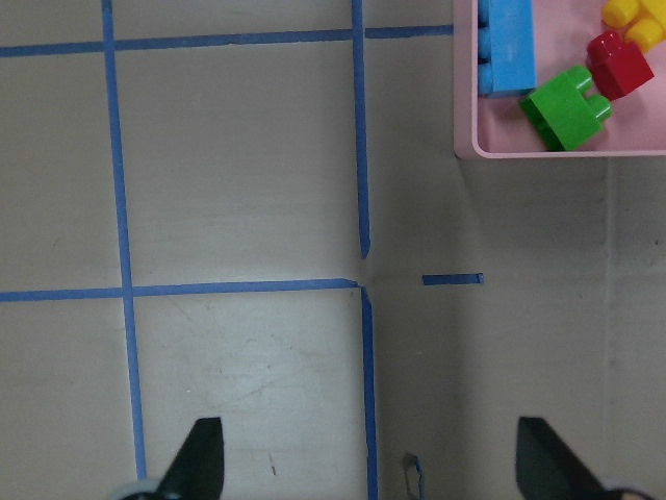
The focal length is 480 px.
What do the fingertips have to move, sideways, up/down and forward/back, to reach the small red plastic brick seen at (618, 67) (mm)? No need to be exact. Answer in JSON. Use signs: + is right and up and forward.
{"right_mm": 234, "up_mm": 189, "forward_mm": 288}
Is the blue brick seen at (507, 67) less than 800 mm from where the fingers end? Answer in JSON.
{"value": true}
